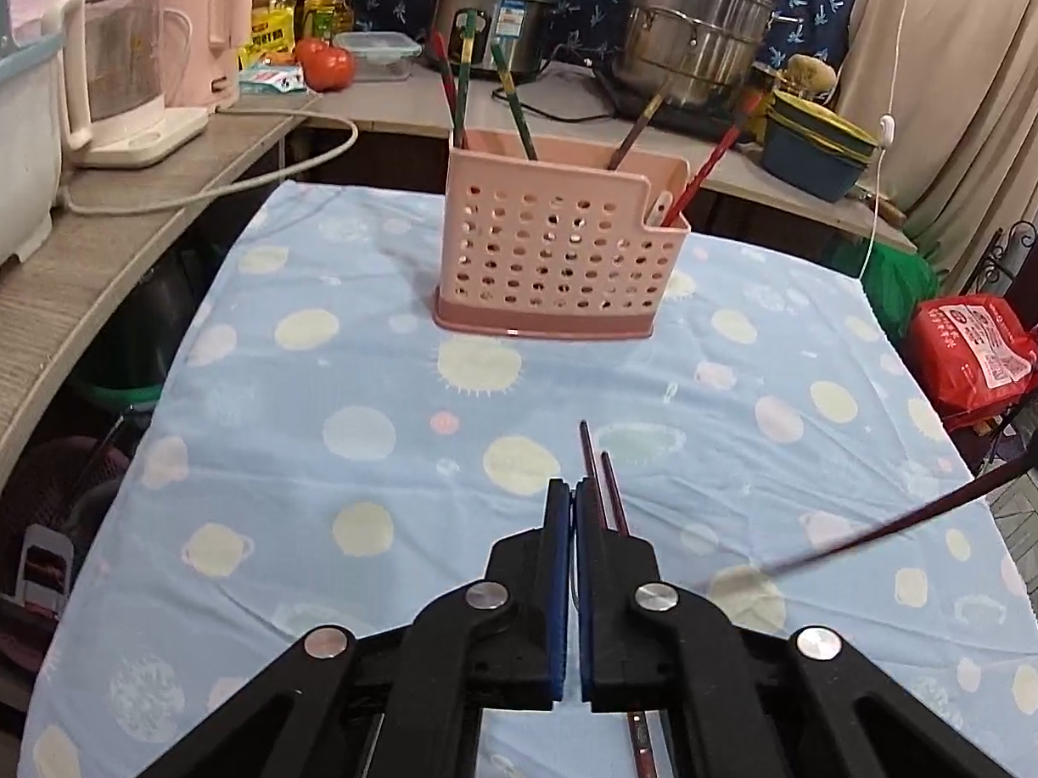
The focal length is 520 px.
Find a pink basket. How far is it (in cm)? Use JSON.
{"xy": [551, 249], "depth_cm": 36.8}
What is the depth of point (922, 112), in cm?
100.2
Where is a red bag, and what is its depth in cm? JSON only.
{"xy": [970, 352], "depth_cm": 89.1}
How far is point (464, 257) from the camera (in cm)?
36.7
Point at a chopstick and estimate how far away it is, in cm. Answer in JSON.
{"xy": [649, 110], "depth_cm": 37.1}
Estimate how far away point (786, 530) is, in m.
0.320
